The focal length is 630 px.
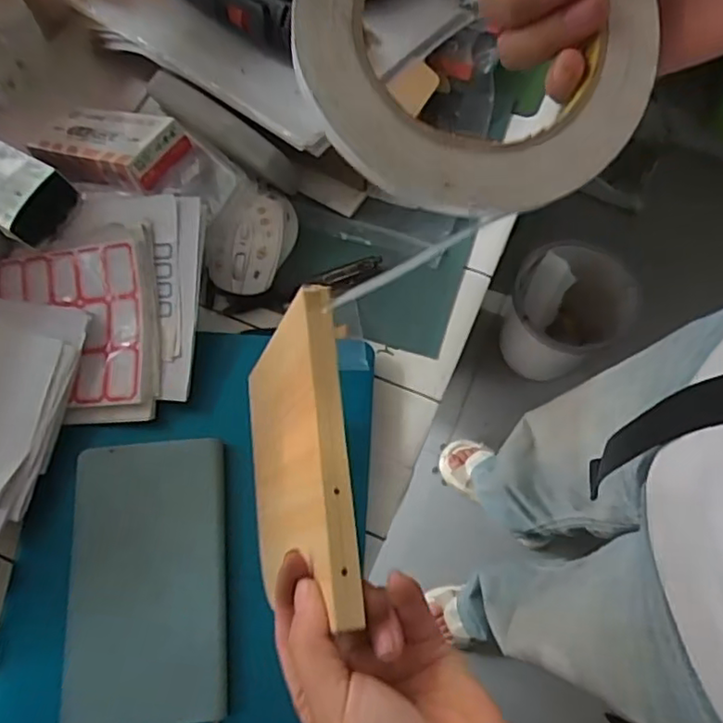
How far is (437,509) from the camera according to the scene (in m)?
1.180

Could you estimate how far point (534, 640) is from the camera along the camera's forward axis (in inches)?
23.77

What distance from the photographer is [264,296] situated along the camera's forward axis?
50.7 cm

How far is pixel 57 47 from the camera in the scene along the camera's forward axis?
1.945 ft

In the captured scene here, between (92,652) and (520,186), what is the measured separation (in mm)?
355

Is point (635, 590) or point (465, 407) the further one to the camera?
point (465, 407)

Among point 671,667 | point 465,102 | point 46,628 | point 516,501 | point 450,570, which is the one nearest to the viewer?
point 671,667

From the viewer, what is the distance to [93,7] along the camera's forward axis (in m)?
0.534

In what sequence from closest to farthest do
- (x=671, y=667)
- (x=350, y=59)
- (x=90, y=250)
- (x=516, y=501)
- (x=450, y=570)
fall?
(x=350, y=59) < (x=671, y=667) < (x=90, y=250) < (x=516, y=501) < (x=450, y=570)

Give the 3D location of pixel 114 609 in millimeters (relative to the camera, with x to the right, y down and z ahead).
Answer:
(-151, 151, 382)

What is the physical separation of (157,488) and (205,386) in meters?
0.085

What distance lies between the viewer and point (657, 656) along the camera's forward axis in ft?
1.274

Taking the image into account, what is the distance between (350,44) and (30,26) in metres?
0.522

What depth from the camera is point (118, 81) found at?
59.8 centimetres

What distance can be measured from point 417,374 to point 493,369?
0.760m

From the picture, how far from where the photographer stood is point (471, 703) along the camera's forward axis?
242 mm

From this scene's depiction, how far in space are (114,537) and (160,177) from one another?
0.262 meters

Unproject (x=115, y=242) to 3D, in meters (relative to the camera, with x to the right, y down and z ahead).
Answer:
(-0.177, -0.086, 0.451)

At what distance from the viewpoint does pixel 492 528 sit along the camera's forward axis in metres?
1.152

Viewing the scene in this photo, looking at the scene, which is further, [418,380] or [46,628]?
[418,380]

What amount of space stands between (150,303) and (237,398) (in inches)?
3.64

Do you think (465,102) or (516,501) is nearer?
(465,102)

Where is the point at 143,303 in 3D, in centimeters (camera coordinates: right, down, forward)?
(-15.7, -4.2, 45.1)
